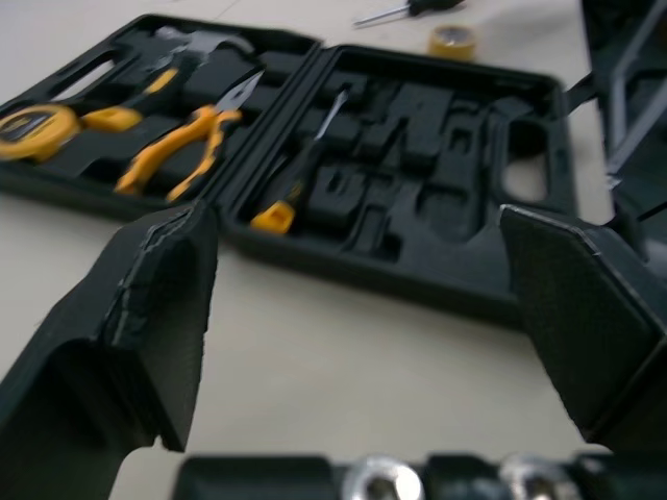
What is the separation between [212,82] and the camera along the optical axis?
1.033 feet

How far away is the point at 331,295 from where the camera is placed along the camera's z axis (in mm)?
224

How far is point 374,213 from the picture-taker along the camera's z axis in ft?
0.82

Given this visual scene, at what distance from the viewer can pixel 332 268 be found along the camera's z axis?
217 millimetres

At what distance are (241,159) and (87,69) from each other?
19.6 cm

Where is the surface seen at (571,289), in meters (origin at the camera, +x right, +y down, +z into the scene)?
(0.042, 0.007, 0.071)

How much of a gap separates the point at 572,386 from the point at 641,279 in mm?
24

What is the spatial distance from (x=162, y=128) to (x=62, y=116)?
3.01 inches

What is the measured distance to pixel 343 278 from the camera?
21.9 centimetres

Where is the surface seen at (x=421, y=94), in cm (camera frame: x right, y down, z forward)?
(6.8, -12.2, 31.8)

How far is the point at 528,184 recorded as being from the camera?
0.909 ft

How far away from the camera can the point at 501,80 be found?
0.32 m

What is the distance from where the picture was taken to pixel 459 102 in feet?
1.05

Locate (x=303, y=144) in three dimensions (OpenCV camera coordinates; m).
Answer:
(-0.021, -0.072, 0.278)

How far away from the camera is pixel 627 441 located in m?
0.06

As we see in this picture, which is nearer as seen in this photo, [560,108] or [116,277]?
[116,277]

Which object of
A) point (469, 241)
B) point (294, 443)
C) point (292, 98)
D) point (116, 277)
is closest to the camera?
point (116, 277)

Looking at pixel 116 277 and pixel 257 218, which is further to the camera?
pixel 257 218

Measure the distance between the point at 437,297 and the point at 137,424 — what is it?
0.531 feet

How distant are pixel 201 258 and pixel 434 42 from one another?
36.8 centimetres

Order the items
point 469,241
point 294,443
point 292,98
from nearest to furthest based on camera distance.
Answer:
1. point 294,443
2. point 469,241
3. point 292,98

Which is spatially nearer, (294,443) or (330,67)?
(294,443)

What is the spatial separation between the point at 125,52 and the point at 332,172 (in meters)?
0.23
